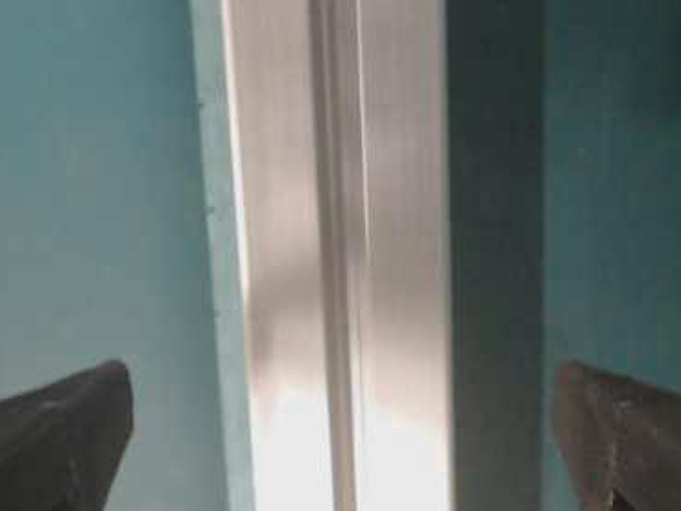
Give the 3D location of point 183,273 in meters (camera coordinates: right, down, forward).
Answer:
(-0.029, 0.003, 0.223)

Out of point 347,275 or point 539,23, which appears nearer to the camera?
point 347,275

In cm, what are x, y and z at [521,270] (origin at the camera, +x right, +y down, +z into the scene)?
(3.3, 0.3, 22.1)

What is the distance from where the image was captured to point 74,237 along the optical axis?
221mm

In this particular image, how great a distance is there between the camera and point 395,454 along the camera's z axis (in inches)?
6.42

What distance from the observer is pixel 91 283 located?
22.3cm

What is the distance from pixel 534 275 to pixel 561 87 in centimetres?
3.4

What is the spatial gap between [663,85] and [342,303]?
84 mm

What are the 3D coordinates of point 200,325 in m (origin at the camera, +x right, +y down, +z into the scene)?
(-0.026, 0.013, 0.226)

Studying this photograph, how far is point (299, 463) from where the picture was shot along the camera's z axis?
6.43 inches

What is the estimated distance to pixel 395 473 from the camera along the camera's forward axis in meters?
0.164

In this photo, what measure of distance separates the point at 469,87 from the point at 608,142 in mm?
27

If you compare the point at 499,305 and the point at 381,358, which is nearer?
the point at 381,358

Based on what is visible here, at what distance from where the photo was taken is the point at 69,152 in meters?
0.217

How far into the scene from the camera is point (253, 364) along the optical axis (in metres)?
0.161

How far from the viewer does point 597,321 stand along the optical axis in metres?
0.223

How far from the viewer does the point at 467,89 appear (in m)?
0.213

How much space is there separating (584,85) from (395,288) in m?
0.074

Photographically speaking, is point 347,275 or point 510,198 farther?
point 510,198

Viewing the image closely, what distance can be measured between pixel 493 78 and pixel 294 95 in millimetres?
69

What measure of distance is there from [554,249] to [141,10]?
85 millimetres
